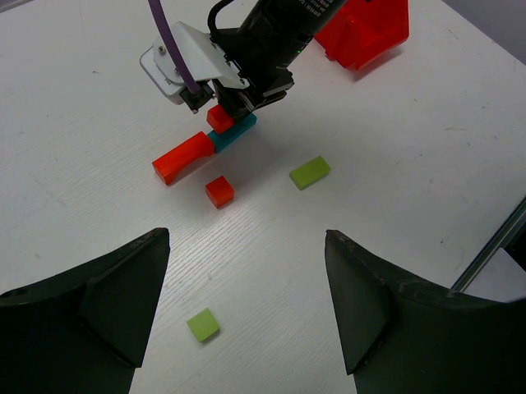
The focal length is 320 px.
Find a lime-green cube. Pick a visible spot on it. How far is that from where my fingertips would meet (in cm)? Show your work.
Where the fingertips would meet: pixel (245, 236), depth ≈ 14.9 cm
Lime-green cube: pixel (203, 326), depth ≈ 33.2 cm
Forward = object depth − fingertip depth = 33.2 − 14.9 = 18.3 cm
Right of the fingertips ≈ -5.0 cm
Down from the fingertips ≈ 11.4 cm
Straight-line distance = √(forward² + right² + down²) = √(18.3² + (-5.0)² + 11.4²) = 22.1 cm
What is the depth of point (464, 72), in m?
0.540
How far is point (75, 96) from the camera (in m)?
0.430
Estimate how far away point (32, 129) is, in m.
0.405
